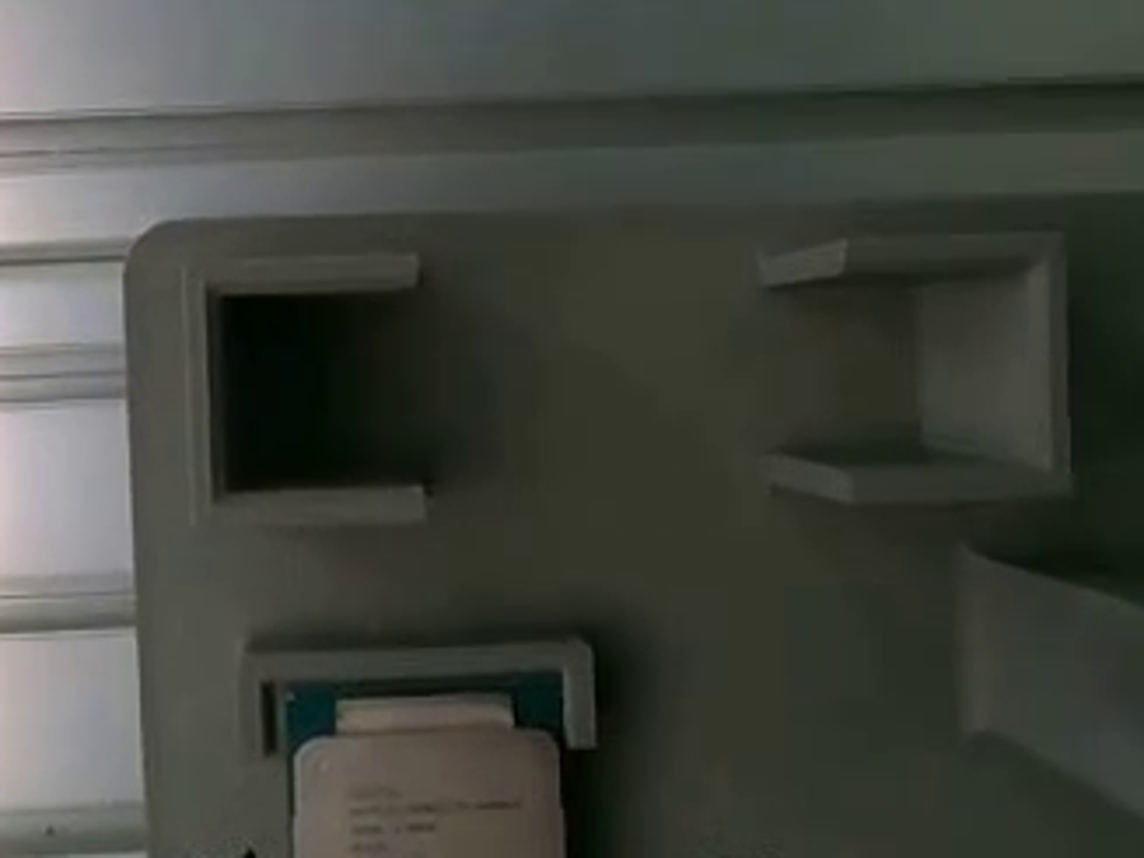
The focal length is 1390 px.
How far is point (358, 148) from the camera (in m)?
0.24
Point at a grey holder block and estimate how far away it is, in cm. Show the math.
Pixel: (988, 292)
Endpoints: (912, 239), (917, 502)
Apparent span = sqrt((917 - 912)**2 + (502 - 239)**2) = 263 px
Actual span ~ 3.8 cm
Distance from the camera = focal length * actual span / apparent span = 1390 * 3.8 / 263 = 20.1 cm
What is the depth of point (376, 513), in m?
0.20
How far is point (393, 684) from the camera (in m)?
0.22
